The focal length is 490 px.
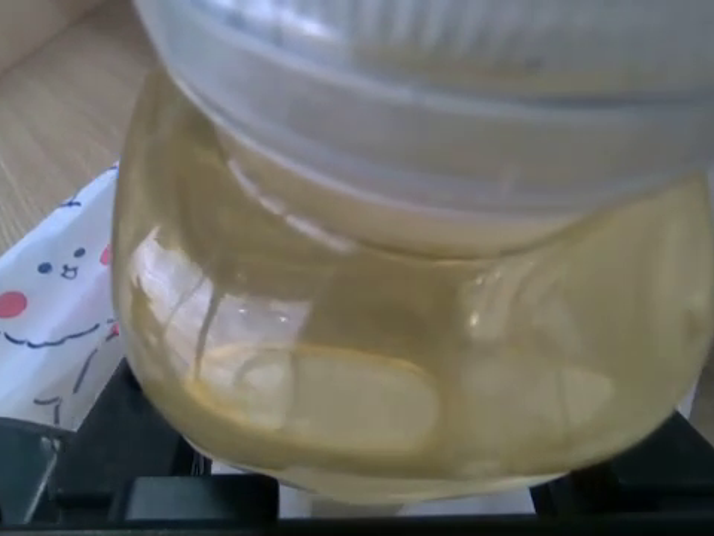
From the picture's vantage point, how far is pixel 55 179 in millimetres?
312

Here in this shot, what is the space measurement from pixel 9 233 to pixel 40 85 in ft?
0.650

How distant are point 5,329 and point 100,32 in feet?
1.321

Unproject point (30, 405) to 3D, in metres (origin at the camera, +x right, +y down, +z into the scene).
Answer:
(-0.124, 0.052, 0.172)

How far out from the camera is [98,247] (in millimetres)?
172

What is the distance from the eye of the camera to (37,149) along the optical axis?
1.123 feet

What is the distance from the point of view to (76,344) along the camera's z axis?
177mm

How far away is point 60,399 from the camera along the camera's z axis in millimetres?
178

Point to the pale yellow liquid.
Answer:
[430,328]

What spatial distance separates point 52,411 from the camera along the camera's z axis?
0.582 feet

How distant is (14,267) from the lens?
0.163 meters

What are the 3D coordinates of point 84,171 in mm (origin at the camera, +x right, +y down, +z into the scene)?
(-184, -65, 310)

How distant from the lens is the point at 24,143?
353mm
